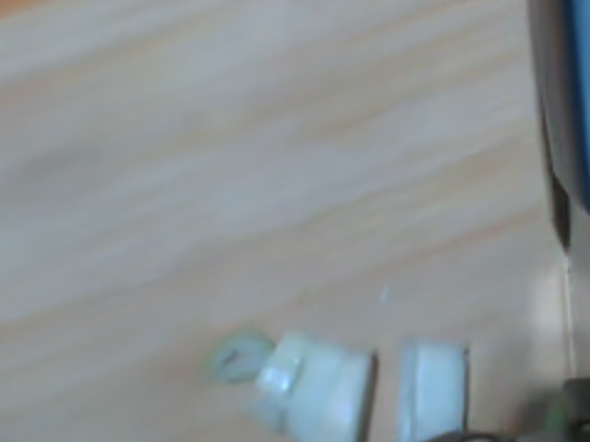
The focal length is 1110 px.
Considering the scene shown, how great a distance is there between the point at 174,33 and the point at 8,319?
79 mm

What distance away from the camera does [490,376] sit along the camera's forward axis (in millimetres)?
263

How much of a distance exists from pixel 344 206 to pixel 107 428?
0.076 m

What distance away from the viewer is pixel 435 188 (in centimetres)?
26.7

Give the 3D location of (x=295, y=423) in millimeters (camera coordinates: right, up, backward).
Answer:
(0, -45, -256)

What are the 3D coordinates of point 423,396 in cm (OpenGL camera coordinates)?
(3.0, -4.0, -25.8)

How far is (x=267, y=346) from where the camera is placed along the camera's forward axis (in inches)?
10.49

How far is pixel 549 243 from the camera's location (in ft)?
0.864

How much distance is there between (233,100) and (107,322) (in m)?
0.061

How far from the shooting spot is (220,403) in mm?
269

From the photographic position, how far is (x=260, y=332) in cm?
26.9

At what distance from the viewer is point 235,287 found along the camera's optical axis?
0.271m

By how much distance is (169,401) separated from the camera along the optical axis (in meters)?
0.271

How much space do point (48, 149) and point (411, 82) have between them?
0.292 ft

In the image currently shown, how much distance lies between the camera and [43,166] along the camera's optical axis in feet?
0.910

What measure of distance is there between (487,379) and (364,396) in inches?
1.19

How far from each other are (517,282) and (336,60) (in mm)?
69

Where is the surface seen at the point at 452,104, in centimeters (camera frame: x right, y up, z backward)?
(3.8, 2.8, -26.8)
